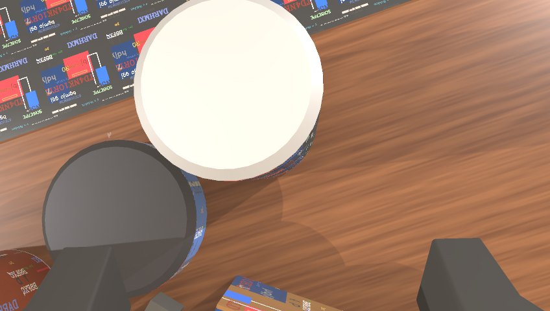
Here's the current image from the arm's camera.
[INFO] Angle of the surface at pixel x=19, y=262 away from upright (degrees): 0°
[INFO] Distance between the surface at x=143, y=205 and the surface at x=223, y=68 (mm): 117 mm
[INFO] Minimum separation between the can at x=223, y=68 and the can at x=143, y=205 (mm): 16 mm
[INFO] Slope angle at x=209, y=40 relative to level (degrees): 0°
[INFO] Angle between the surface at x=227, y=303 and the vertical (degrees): 0°
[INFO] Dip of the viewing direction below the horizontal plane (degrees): 85°
